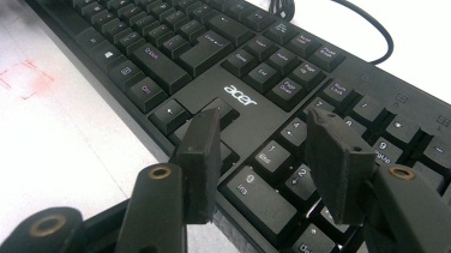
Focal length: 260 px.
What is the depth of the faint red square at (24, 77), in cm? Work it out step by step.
True size ≈ 2.8 cm
Endpoints: (13, 93), (34, 65)
Apparent size = √((34 - 13)² + (93 - 65)²) = 35 px
Distance = focal length × true size / apparent size = 260 × 2.8 / 35 = 20.8 cm
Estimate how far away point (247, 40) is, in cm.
18.4
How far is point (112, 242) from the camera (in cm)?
6.2
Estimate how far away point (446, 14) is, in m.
0.229
